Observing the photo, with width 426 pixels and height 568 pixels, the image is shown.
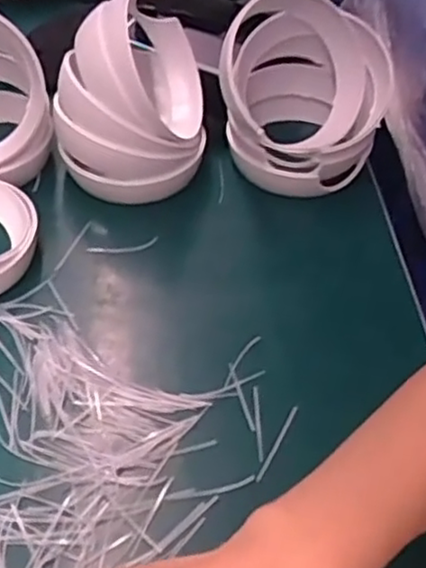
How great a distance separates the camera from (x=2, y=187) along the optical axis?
51.4 centimetres

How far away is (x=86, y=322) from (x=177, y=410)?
0.307 feet

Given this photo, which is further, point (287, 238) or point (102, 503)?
point (287, 238)

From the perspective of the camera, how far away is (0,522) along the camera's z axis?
0.367 meters

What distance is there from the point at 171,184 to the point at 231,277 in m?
0.094

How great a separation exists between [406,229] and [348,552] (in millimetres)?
481

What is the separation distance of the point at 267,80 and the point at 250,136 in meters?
0.097

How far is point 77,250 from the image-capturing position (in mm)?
505

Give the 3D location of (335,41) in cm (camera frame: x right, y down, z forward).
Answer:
(9.8, -19.4, 56.1)

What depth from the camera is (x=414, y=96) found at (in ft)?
1.917

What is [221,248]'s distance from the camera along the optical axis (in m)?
0.514

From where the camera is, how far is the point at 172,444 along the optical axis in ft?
1.326

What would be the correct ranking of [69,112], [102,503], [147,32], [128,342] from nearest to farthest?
[102,503] < [128,342] < [69,112] < [147,32]

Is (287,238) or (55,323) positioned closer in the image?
(55,323)

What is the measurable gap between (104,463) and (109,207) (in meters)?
0.226

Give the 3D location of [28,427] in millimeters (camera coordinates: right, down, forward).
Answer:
(-110, 85, 407)

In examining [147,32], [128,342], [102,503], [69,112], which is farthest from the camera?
[147,32]

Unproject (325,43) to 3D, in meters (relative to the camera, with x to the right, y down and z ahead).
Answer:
(0.092, -0.196, 0.570)

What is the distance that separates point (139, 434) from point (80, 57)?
27.0 centimetres

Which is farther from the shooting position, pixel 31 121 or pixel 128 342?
pixel 31 121

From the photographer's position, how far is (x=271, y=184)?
0.554 meters

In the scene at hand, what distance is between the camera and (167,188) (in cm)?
53.8

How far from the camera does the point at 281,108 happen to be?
24.32 inches
